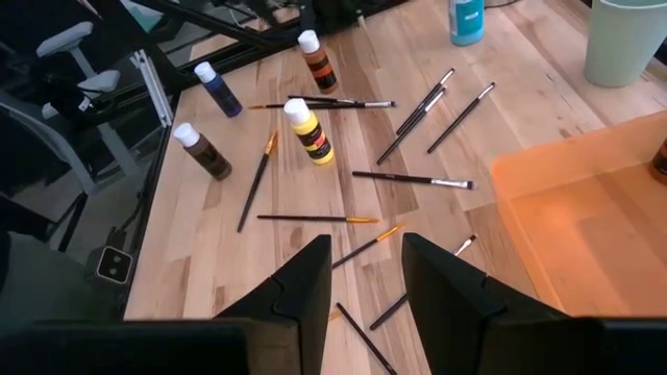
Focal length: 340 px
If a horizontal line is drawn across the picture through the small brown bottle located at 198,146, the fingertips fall below it.
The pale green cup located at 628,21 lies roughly 39 centimeters from the fingertips.
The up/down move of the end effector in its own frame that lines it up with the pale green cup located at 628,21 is 9 centimeters up.
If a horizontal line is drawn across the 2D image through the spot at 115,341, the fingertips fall above it.
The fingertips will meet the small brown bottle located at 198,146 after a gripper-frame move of 21 centimeters left, 5 centimeters down and 36 centimeters forward.
